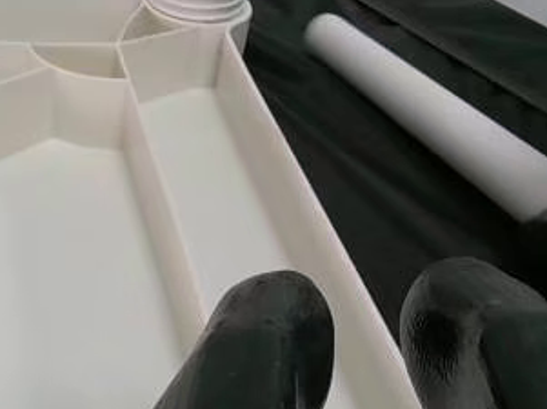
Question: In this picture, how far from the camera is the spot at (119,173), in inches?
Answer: around 11.8 inches

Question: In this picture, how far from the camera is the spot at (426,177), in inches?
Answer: around 14.3 inches

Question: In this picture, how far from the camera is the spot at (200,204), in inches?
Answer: around 11.4 inches

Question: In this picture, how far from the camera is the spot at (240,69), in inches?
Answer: around 13.1 inches

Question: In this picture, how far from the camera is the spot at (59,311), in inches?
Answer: around 9.6 inches

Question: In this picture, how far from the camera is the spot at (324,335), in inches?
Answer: around 3.4 inches

